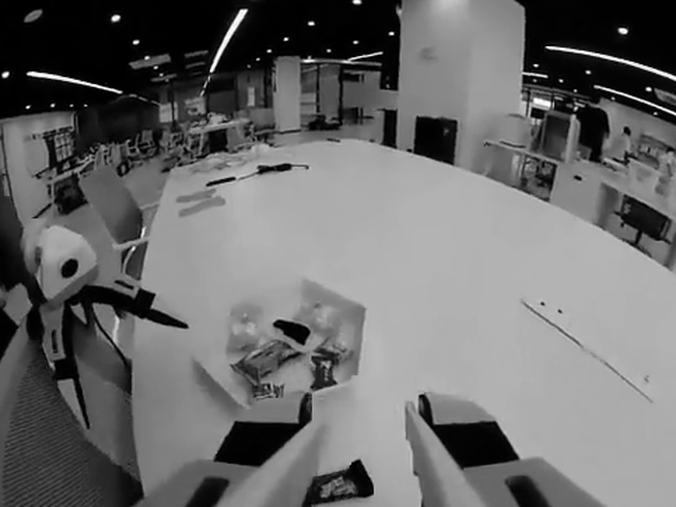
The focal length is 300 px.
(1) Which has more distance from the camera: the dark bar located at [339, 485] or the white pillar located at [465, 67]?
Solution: the white pillar
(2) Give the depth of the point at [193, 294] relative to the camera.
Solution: 0.46 m
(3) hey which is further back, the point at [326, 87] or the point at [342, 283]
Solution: the point at [326, 87]
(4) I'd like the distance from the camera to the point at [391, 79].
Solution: 3.23 m
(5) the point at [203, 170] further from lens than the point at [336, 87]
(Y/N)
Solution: N
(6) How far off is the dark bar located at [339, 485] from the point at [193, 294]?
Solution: 0.38 m
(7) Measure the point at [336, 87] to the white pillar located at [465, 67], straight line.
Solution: 4.31 m
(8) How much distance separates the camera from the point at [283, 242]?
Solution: 0.61 m
